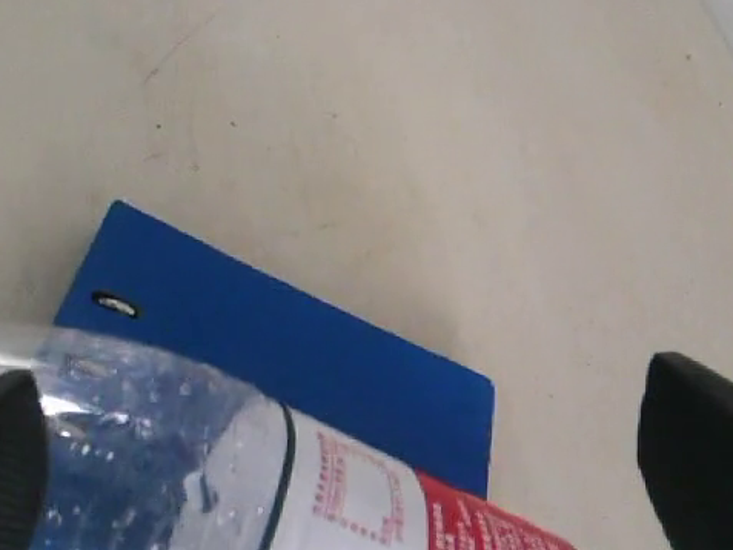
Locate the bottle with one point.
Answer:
(366, 504)

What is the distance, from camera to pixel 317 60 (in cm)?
32.5

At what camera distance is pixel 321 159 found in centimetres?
30.3

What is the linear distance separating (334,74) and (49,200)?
0.447 ft

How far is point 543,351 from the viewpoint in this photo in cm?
31.3

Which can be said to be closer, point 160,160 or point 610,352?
point 160,160

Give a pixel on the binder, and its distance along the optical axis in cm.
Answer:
[321,337], 25.1 cm

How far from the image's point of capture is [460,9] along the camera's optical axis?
385mm

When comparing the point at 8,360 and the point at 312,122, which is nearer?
the point at 8,360

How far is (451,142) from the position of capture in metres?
0.341

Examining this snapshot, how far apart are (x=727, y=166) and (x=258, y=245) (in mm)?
297

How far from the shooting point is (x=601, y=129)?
396mm

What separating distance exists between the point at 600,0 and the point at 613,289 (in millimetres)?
201

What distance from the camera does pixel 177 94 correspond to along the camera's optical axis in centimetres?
28.5

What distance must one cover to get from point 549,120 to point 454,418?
182 millimetres

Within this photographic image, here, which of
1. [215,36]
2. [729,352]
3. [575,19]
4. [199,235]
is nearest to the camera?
[199,235]

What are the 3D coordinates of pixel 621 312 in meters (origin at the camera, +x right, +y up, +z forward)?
(0.113, -0.016, 0.343)

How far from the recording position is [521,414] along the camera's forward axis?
9.9 cm

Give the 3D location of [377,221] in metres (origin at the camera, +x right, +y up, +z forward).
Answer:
(0.004, 0.021, 0.302)
